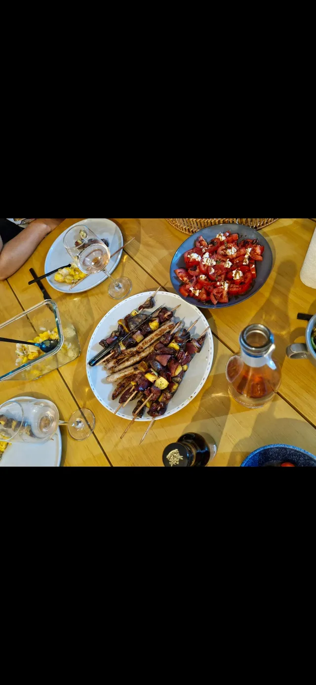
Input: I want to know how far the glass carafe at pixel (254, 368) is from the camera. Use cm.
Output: Its depth is about 85.7 cm.
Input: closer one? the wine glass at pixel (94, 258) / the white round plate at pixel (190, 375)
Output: The white round plate is the nearer one.
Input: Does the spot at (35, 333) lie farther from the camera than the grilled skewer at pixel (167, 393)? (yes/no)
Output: Yes
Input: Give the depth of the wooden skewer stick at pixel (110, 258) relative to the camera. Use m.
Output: Around 1.302 m.
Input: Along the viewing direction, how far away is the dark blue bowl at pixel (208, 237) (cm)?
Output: The camera is 115.0 cm from the dark blue bowl at pixel (208, 237).
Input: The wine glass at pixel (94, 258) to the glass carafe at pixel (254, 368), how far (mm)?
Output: Straight line: 577 mm.
